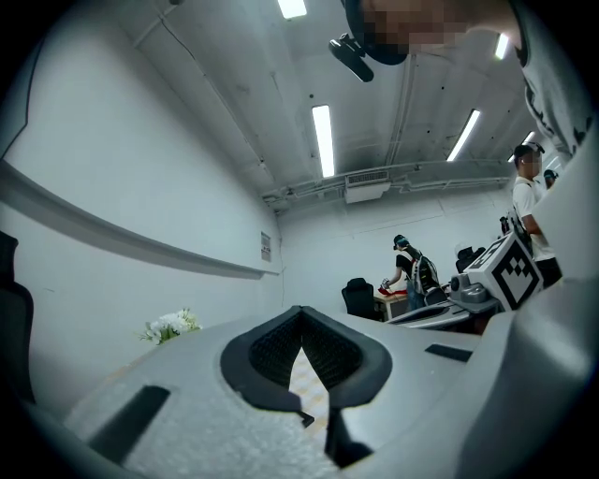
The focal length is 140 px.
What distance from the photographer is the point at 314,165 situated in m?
2.409

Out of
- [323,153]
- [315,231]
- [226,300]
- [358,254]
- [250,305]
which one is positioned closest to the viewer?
[226,300]

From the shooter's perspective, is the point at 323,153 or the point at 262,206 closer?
the point at 323,153

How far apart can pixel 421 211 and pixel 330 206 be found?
226.8 cm

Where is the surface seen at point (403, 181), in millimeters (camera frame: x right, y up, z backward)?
(2260, 1199, -2532)

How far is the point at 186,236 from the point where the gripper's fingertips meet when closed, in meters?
1.398

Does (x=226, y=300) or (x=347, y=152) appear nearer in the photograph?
(x=226, y=300)

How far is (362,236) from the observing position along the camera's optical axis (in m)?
2.952

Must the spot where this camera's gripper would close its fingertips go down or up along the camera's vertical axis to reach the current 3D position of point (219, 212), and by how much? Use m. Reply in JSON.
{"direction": "up", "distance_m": 0.349}

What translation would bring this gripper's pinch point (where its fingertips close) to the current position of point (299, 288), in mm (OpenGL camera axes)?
(-17, -1047, -2791)

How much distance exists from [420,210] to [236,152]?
4.050 meters

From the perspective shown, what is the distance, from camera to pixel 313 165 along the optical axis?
95.35 inches

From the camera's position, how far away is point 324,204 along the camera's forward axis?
338.2 centimetres

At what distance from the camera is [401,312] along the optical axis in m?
2.243

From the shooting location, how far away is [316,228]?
324.5 centimetres

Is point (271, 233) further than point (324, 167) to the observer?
Yes

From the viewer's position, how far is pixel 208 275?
137.6cm

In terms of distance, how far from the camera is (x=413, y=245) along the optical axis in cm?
261.3

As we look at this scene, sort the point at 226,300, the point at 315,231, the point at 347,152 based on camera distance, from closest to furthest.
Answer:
the point at 226,300
the point at 347,152
the point at 315,231

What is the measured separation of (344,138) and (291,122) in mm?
1015

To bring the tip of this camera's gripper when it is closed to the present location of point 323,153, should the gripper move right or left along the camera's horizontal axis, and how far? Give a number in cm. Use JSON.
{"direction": "right", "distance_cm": 32.4}

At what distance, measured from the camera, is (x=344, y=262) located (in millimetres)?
2876

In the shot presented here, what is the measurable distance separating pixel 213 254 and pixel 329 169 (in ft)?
6.572

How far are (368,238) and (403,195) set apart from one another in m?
1.538

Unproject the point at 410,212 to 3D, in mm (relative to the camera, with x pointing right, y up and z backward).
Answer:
(2635, 580, -2823)

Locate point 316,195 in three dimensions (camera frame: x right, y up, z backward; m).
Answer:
(0.442, 1.052, -3.493)

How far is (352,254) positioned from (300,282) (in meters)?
1.256
